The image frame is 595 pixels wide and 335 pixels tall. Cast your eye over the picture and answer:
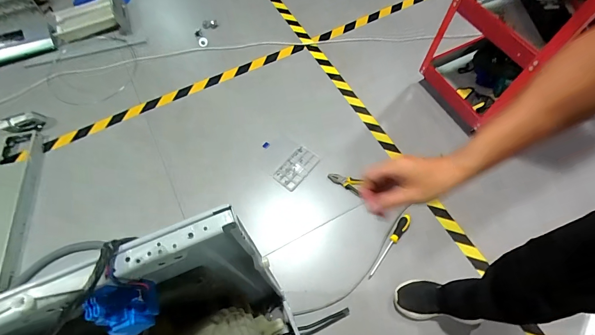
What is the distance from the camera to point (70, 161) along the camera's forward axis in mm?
1156

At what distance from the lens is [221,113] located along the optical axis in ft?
4.22

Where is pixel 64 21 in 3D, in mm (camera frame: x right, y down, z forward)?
(-1044, -653, 1397)

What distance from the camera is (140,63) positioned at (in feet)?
4.52

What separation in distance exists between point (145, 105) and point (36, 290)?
3.909ft

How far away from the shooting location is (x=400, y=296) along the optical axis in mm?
924

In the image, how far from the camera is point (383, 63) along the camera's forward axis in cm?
138.9

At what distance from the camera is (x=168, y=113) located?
1.27 metres

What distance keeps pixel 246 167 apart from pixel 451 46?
3.072ft

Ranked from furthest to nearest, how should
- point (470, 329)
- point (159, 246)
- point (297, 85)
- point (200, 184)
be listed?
point (297, 85) > point (200, 184) > point (470, 329) > point (159, 246)

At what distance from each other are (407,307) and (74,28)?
1.74 metres

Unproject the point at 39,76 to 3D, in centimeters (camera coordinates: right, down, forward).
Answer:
(-110.7, -38.9, 133.7)

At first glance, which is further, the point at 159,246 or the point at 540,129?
the point at 540,129

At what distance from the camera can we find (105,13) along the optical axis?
1468 mm

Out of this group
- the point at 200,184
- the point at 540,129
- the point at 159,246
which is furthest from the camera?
the point at 200,184

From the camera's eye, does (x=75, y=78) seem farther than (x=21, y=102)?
Yes

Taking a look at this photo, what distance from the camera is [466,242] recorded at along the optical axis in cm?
103.3

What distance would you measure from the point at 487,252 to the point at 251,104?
3.768ft

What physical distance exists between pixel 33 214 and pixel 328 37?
4.402 feet

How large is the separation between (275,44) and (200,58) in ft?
1.15

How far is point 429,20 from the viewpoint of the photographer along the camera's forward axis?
144.9 cm

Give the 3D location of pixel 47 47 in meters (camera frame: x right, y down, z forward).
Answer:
(-1.075, -0.519, 1.344)

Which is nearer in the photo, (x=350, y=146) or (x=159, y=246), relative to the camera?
(x=159, y=246)
